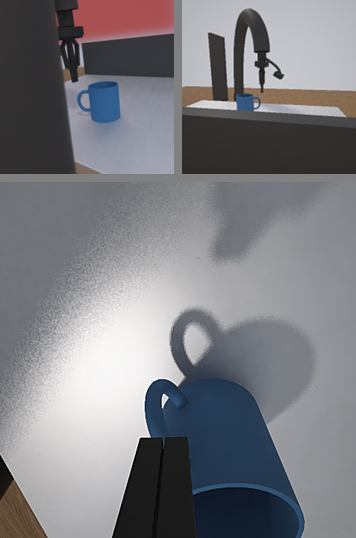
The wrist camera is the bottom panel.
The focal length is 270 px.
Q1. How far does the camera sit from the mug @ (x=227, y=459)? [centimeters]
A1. 14.3 centimeters.

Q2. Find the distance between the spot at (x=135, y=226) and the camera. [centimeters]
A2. 16.5 centimeters.

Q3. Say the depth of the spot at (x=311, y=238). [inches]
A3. 6.6 inches.

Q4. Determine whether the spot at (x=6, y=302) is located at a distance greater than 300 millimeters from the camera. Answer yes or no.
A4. No.

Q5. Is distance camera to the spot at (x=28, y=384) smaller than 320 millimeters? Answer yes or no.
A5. Yes.

